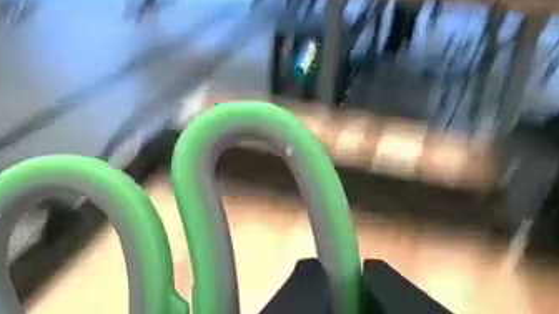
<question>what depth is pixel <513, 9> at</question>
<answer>About 5.3 ft</answer>
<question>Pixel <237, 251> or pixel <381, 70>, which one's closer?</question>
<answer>Pixel <237, 251></answer>
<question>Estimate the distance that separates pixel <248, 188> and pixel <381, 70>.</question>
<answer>About 9.3 ft</answer>
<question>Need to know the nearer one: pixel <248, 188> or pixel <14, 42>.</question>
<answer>Pixel <248, 188></answer>
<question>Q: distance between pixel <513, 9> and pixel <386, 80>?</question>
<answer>About 4.6 ft</answer>
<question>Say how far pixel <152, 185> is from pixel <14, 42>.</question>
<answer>About 11.4 ft</answer>
